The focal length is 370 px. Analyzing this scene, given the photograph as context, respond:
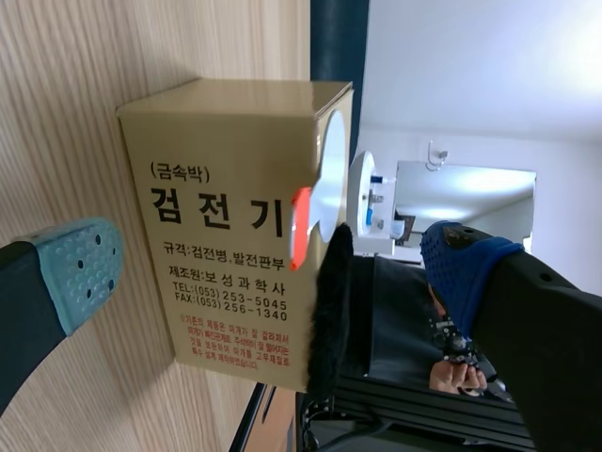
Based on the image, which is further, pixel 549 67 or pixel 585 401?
pixel 549 67

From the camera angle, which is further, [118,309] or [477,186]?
[477,186]

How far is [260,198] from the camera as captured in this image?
179 mm

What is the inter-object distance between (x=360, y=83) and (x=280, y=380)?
0.544 meters

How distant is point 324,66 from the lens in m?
0.585

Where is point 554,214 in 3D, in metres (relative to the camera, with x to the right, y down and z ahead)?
(1.677, -0.065, 2.463)

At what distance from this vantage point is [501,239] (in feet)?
0.292

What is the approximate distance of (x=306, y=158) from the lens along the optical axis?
0.164 m

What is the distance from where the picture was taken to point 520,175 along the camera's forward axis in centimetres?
254.1

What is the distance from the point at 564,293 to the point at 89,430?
0.726 ft

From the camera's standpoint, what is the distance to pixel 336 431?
0.854 meters

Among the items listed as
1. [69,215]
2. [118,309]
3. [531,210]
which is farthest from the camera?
[531,210]

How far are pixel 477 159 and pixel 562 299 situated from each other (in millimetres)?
2817

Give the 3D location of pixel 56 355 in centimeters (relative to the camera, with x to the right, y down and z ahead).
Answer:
(-11.1, 5.9, 16.2)

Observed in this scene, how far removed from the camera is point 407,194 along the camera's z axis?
2.880 metres

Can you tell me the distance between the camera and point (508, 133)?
2480mm

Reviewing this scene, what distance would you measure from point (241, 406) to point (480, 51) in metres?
1.882
